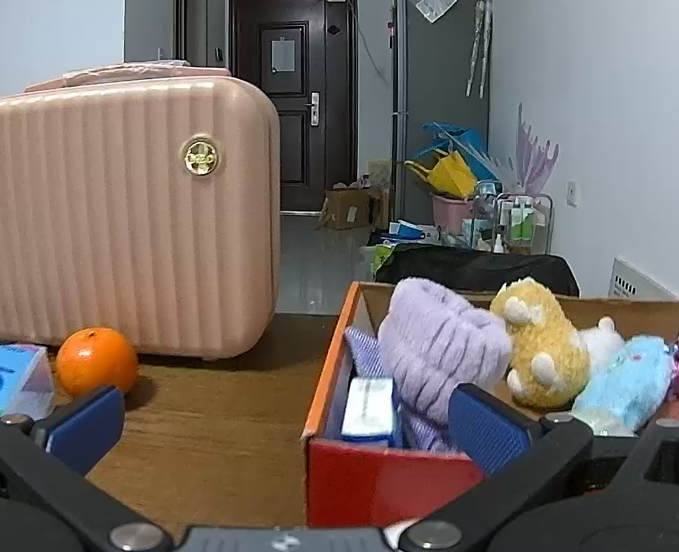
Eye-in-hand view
Taking the spot at (617, 250) as the reference, the spot at (525, 163) is farther away by 82 cm.
From the viewpoint of this photo, the spot at (438, 489) is 21 cm away.
In camera coordinates, the spot at (33, 168) has a depth of 35 cm.
